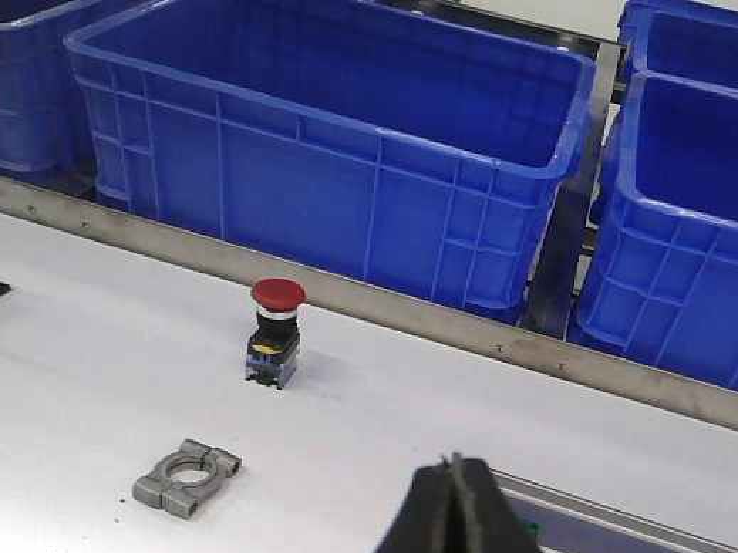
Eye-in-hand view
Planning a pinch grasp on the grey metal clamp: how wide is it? 5.1 centimetres
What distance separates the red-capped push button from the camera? 50.8 centimetres
